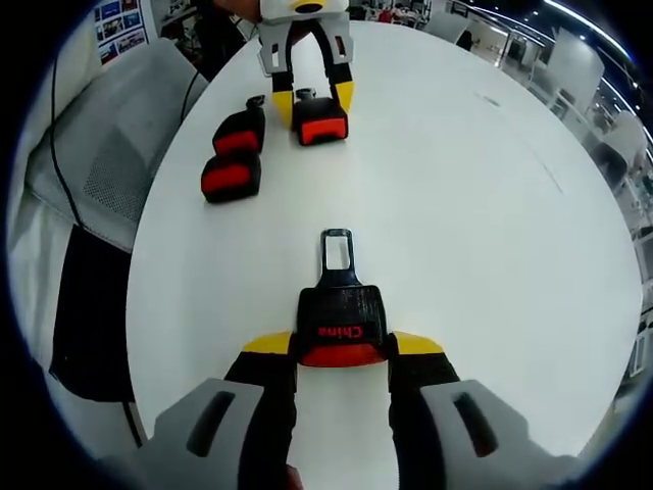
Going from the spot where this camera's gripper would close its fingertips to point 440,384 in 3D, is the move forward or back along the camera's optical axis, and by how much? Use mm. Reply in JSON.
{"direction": "back", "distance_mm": 66}

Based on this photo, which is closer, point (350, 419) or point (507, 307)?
point (350, 419)

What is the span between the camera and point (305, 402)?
10.8cm

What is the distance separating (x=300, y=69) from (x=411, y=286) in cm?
44.0

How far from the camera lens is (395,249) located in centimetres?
15.7

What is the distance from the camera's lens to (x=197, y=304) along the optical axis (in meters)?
0.14

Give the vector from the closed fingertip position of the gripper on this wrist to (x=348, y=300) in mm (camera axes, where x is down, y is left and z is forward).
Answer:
(-28, -6, 0)

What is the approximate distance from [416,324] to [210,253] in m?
0.16

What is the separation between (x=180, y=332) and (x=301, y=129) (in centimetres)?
20.8

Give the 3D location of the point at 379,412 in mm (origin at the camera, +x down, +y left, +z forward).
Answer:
(107, -30, 104)

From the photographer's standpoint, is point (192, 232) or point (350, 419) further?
point (192, 232)

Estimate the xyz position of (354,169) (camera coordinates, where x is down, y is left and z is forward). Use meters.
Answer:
(-0.070, -0.022, 0.195)

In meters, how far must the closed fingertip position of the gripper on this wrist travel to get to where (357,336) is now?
0.02

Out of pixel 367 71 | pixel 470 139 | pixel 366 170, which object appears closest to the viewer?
pixel 366 170

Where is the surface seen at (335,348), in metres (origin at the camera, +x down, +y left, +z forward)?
(0.057, -0.002, 0.108)

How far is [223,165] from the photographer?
15.9 cm

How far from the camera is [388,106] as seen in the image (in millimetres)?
259

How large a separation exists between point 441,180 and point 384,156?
0.06 m

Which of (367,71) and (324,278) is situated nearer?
(324,278)

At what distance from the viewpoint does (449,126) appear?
24.7 centimetres

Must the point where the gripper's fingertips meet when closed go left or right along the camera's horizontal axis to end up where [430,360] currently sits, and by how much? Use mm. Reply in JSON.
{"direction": "right", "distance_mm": 38}

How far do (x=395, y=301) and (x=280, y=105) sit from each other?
0.22m

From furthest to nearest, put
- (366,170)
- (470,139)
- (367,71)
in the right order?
(367,71) → (470,139) → (366,170)

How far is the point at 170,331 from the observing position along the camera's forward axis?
0.12 meters

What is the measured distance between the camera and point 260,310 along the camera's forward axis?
13.6 centimetres

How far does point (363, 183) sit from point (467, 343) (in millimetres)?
159

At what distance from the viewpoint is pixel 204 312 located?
132mm
